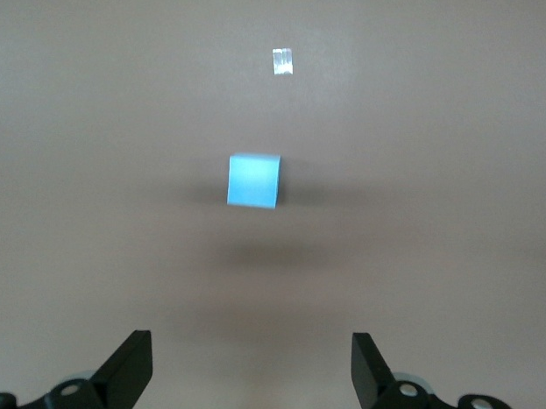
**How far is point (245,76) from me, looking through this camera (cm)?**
44.4

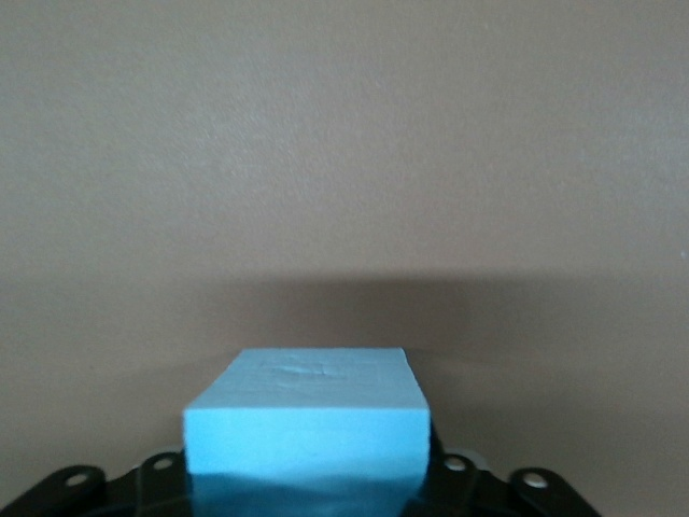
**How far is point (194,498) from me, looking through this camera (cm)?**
10.7

